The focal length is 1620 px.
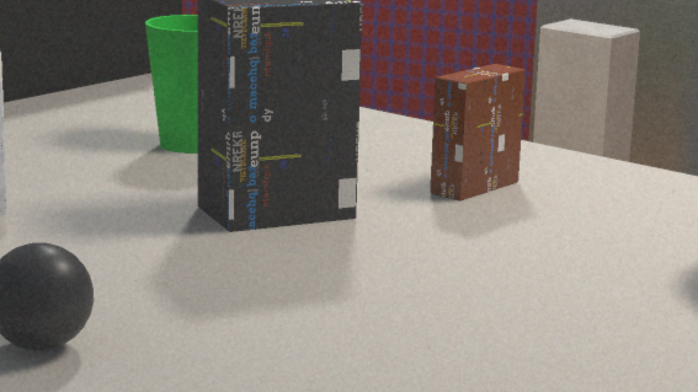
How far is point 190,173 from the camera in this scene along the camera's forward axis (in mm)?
1232

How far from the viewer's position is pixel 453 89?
116.3 cm

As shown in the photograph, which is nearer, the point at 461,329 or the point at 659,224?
the point at 461,329

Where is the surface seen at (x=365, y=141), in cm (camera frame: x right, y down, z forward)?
(1.3, -4.5, 134.2)

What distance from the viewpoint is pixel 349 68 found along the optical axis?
1097mm

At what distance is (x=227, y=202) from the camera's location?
3.574 feet

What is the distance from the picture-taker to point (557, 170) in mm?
1272

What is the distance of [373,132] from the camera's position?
54.16 inches

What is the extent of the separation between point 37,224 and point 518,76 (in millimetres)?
370

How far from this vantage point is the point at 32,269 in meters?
0.851

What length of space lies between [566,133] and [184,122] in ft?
5.621

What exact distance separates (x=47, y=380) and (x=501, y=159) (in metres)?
0.475

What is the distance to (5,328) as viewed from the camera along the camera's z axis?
0.856m

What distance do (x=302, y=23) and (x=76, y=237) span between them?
0.206 m

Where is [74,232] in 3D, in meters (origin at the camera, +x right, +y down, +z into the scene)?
(-0.184, 0.025, 1.082)
